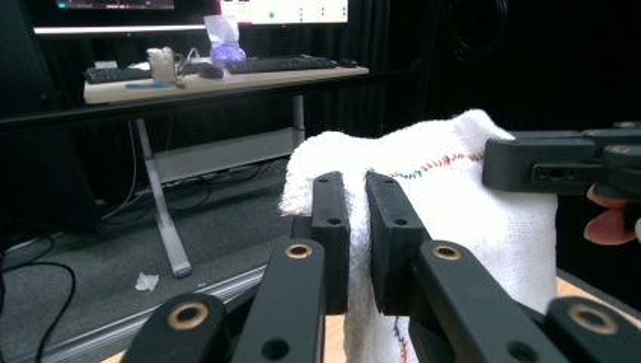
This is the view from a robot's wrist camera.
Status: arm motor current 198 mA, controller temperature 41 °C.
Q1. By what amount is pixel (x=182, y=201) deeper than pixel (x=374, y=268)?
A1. Roughly 173.5 centimeters.

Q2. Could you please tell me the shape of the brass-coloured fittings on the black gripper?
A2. The brass-coloured fittings are round, like rings.

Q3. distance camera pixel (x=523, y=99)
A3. Roughly 116.5 centimeters.

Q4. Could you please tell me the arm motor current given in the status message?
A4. The arm motor current is 198 mA.

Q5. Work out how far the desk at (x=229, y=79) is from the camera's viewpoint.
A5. Roughly 114.7 centimeters.

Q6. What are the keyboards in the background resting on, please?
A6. A light wooden desktop

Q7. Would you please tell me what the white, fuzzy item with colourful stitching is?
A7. It is a white cloth that looks like a towel.

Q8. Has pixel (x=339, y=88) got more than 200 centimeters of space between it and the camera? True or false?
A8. False.

